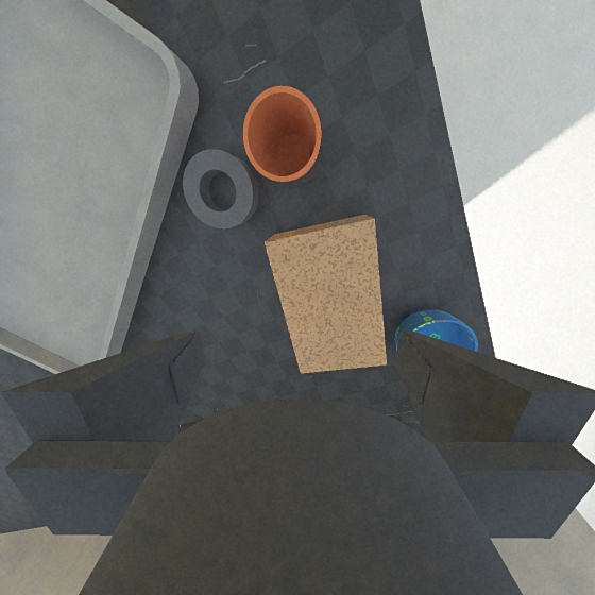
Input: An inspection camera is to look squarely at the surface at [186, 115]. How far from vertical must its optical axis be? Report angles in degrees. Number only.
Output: 90
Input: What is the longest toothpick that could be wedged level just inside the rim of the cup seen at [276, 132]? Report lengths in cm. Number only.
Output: 4
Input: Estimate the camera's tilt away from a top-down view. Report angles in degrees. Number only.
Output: 25
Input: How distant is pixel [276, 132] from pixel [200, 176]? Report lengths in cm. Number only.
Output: 7
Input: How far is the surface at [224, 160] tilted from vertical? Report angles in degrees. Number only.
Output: 90
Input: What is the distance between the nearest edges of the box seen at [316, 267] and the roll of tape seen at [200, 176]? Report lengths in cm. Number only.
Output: 3
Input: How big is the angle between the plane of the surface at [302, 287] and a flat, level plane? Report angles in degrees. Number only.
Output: 0
